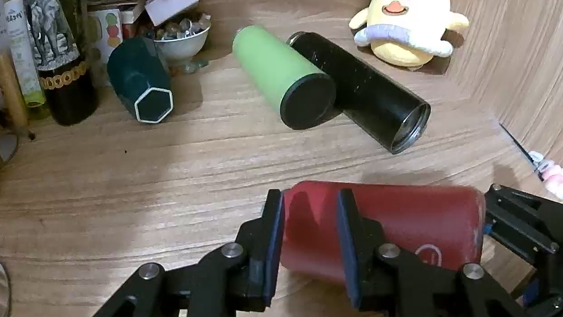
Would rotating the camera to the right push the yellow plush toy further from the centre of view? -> No.
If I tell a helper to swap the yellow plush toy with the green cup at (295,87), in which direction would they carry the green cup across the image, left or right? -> Right.
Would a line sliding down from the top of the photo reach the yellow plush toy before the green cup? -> Yes.
